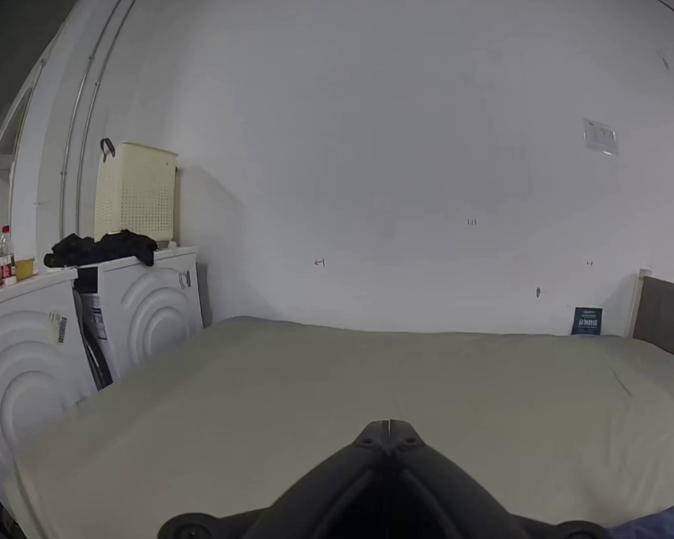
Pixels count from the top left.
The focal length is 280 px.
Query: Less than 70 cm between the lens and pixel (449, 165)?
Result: Nope.
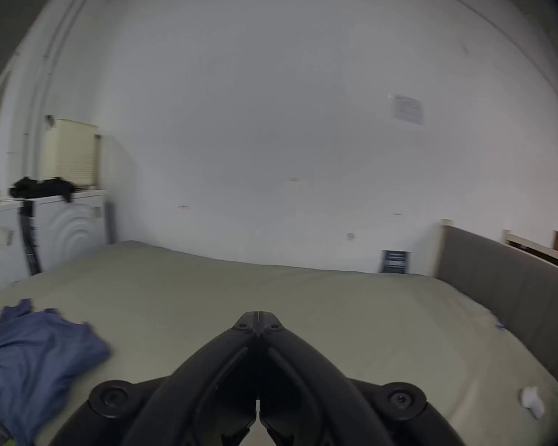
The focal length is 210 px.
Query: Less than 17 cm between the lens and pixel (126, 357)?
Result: Nope.
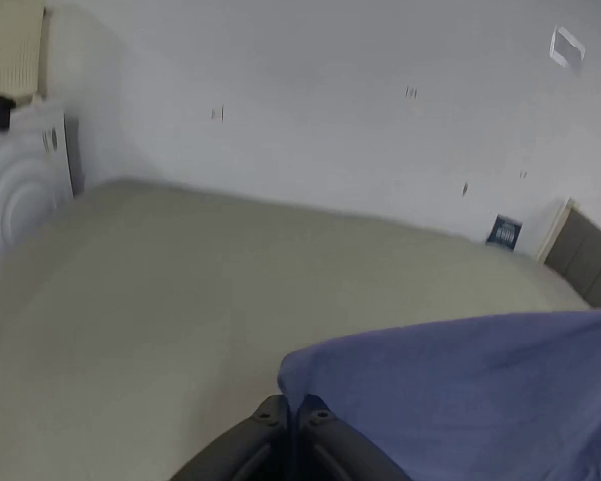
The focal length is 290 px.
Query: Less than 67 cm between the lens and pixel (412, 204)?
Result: Nope.
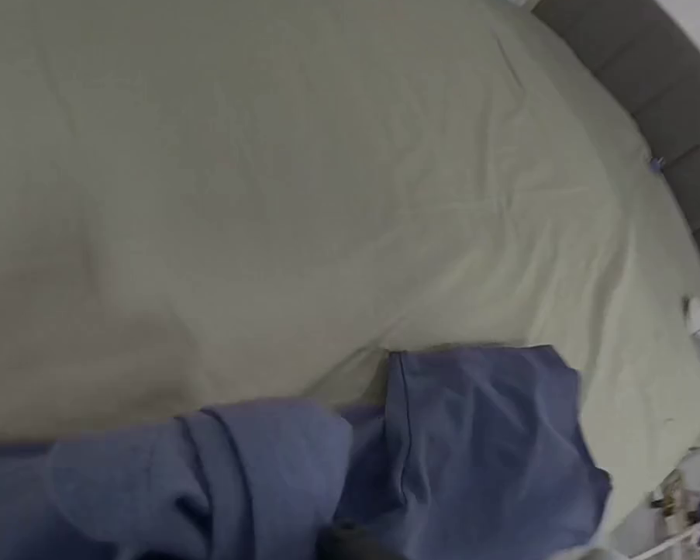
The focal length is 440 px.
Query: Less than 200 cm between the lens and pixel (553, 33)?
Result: Yep.
